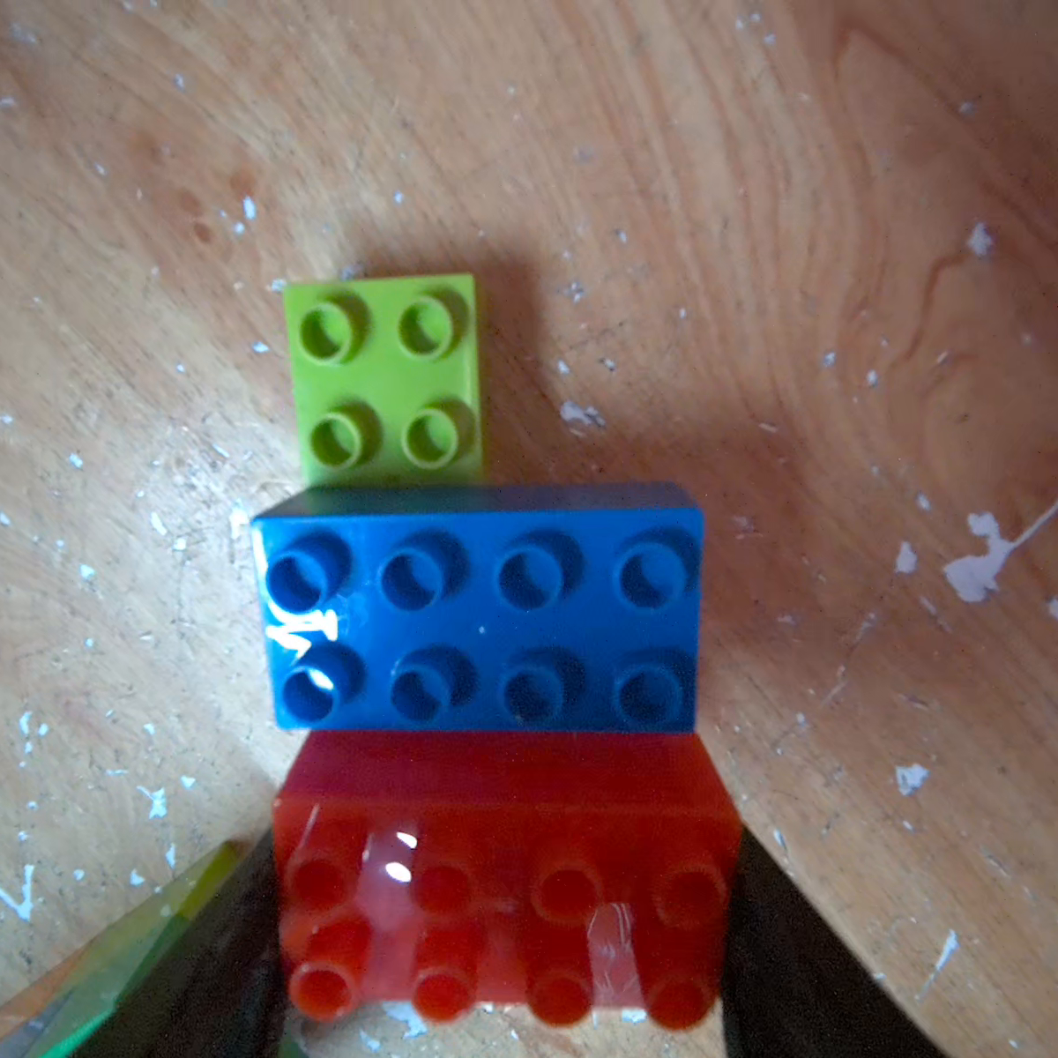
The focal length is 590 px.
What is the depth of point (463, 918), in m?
0.075
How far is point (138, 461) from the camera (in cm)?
12.8
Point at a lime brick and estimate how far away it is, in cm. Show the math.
Pixel: (382, 375)
Opposite edges: (292, 389), (480, 377)
Size in the image = √((480 − 292)² + (389 − 377)²) = 188 px
True size ≈ 3.1 cm
Depth = focal length × true size ÷ size in the image = 590 × 3.1 ÷ 188 = 9.7 cm
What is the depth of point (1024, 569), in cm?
11.9
